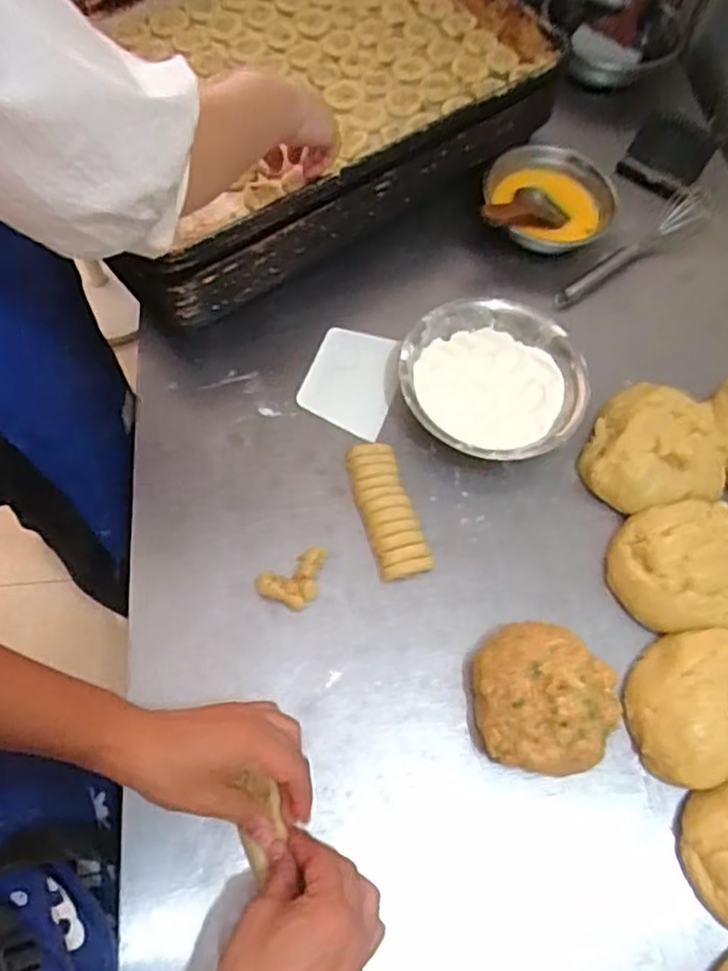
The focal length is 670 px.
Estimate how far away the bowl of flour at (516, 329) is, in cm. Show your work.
Endpoints: (397, 378), (588, 378)
Physical size ≈ 20.2 cm
Size in pixels = 588 - 397 = 191 px
Distance from the camera = focal length × physical size / size in pixels = 670 × 20.2 / 191 = 70.9 cm
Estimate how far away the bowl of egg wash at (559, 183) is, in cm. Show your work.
Endpoints: (482, 197), (617, 198)
Physical size ≈ 16.7 cm
Size in pixels = √((617 - 482)² + (198 - 197)²) = 135 px
Distance from the camera = focal length × physical size / size in pixels = 670 × 16.7 / 135 = 82.9 cm
